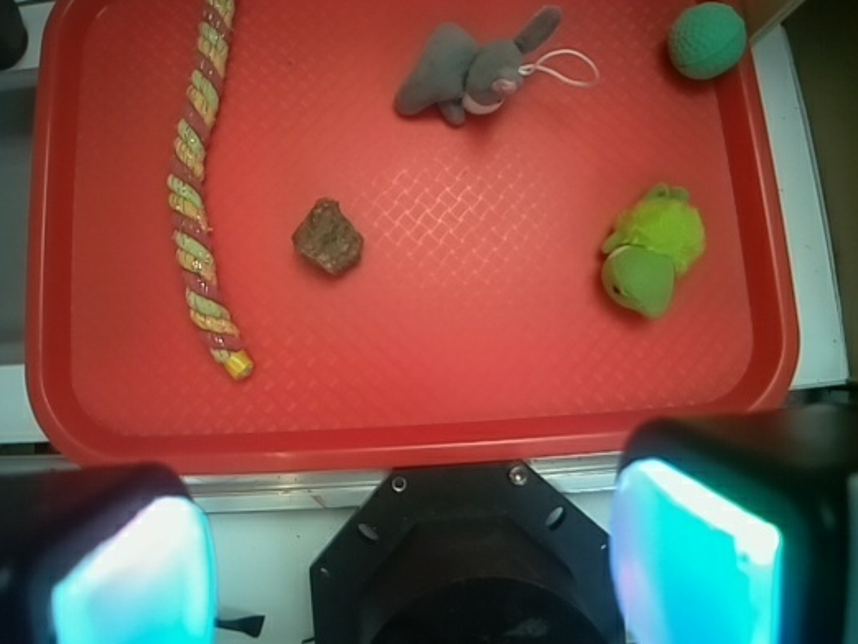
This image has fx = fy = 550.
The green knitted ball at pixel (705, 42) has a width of 1.7 inches.
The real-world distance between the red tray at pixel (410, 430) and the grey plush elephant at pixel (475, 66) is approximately 7.3 inches.
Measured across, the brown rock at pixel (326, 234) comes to 1.3 inches.
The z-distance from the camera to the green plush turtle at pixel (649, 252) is 10.3 inches.
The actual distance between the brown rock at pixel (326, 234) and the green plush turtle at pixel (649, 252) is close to 6.2 inches.
